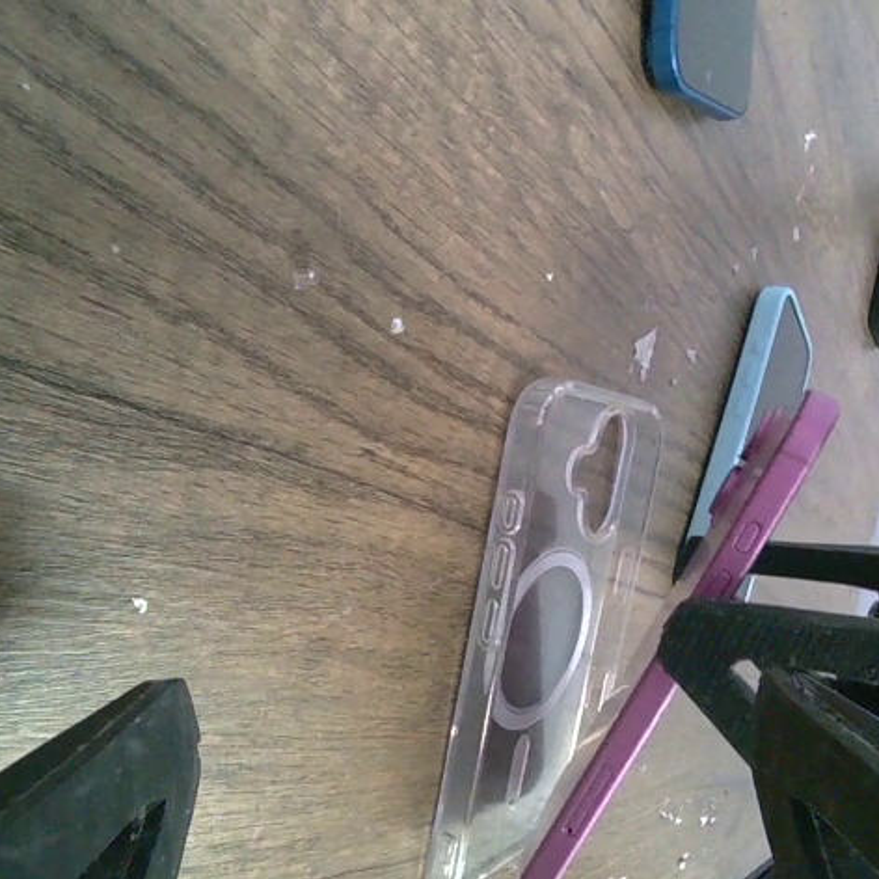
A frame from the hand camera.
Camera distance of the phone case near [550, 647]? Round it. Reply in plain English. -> The image puts the phone case near [550, 647] at a depth of 23 centimetres.
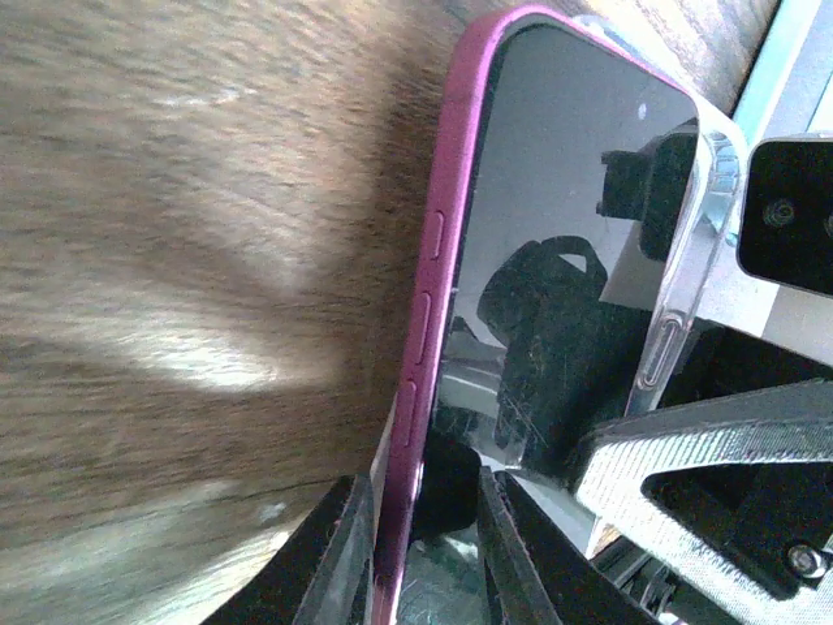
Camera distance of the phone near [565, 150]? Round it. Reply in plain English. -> The image puts the phone near [565, 150] at a depth of 9 centimetres.
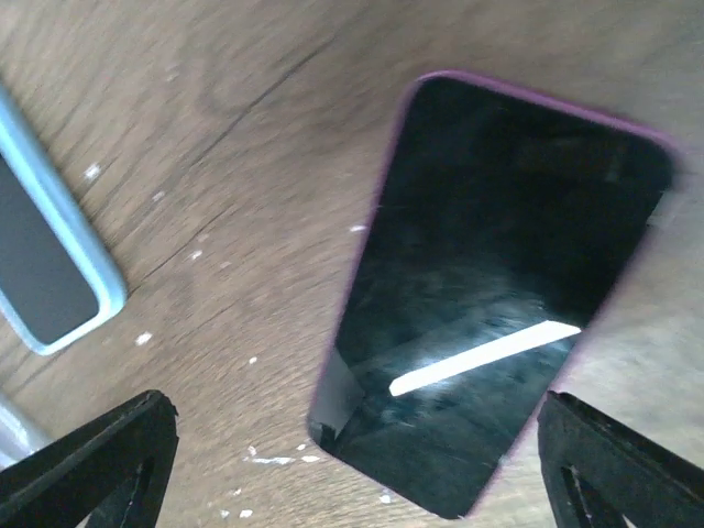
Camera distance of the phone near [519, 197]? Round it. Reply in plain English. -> The image puts the phone near [519, 197] at a depth of 12 centimetres.
